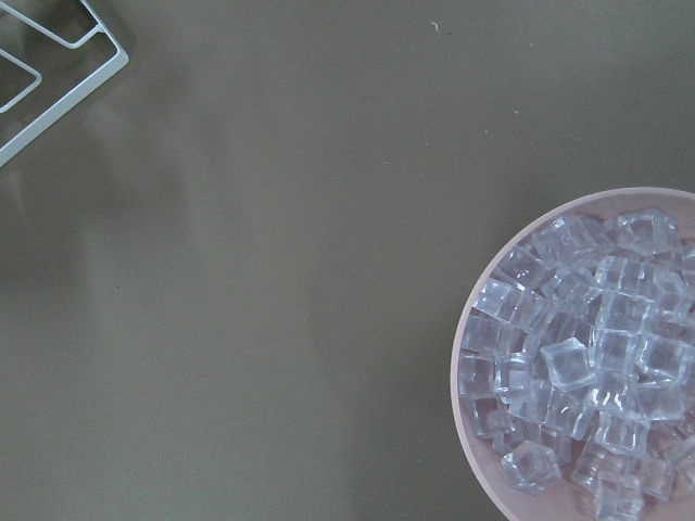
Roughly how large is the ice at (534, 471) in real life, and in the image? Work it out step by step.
Actual size: about 2.9 cm
Edge pixels: (517, 448), (545, 487)
Size in the image = sqrt((545 - 517)^2 + (487 - 448)^2) = 48 px
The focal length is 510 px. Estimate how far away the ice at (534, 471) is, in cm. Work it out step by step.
Distance = focal length * actual size / size in the image = 510 * 2.9 / 48 = 30.8 cm
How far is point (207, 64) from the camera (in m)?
0.368
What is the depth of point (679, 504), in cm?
28.9
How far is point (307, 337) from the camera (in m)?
0.359
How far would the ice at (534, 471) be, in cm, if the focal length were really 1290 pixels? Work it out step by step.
Distance = focal length * actual size / size in the image = 1290 * 2.9 / 48 = 77.9 cm
